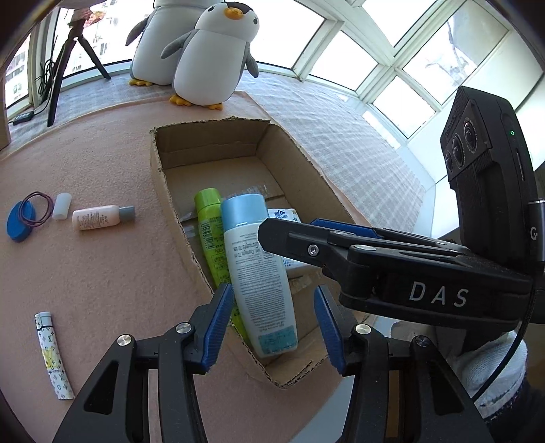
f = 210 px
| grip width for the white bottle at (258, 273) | 1.7 in |
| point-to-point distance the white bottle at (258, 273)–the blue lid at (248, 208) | 2.2 in |
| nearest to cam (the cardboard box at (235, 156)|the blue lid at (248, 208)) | the blue lid |
